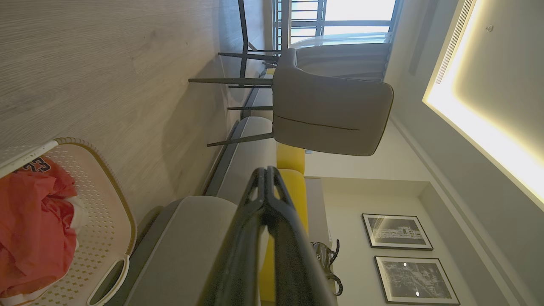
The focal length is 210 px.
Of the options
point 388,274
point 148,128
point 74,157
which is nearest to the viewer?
point 74,157

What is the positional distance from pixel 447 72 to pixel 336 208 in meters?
2.14

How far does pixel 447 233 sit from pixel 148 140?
3.02m

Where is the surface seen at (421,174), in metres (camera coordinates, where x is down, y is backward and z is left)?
(0.400, -2.725, -2.029)

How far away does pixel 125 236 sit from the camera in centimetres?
45.5

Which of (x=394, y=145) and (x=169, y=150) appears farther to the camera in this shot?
(x=394, y=145)

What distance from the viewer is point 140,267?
0.54 metres

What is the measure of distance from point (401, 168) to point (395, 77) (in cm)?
173.9

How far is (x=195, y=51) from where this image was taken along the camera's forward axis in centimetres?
108.1

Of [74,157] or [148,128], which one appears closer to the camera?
[74,157]

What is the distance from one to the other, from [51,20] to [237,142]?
3.048 feet

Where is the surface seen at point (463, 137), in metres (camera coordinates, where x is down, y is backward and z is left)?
(-0.079, -2.334, -2.249)

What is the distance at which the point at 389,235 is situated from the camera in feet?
7.72

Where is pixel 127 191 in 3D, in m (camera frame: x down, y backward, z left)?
(0.146, -0.639, 0.450)

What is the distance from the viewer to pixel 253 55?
4.624ft

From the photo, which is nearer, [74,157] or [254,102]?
[74,157]

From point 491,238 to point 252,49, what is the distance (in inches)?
118.95

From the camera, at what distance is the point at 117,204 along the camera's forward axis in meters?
0.44

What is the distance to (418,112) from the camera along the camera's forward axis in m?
3.20

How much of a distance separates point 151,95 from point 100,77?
211 millimetres

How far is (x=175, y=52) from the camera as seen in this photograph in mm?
890

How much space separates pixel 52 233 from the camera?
0.36m

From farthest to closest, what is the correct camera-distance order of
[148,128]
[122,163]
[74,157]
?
[148,128]
[122,163]
[74,157]
